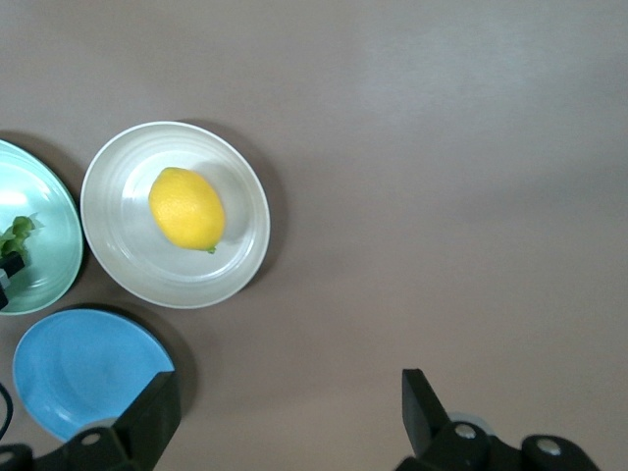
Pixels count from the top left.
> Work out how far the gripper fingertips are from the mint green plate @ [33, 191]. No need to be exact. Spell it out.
Forty centimetres.
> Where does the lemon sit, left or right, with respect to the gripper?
Left.
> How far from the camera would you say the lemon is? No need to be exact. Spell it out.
Thirty-five centimetres.
